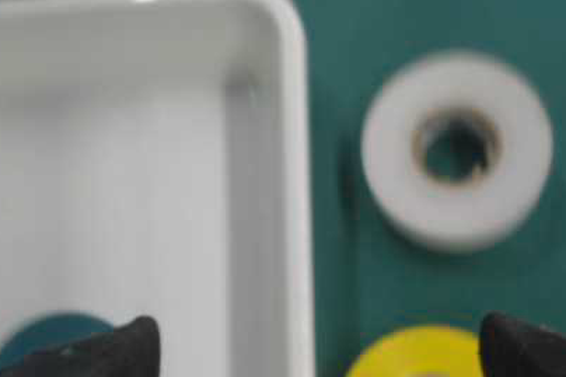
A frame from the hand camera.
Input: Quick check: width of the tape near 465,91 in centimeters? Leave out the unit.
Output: 8.1
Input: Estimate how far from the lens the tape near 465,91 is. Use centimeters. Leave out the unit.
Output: 37.4
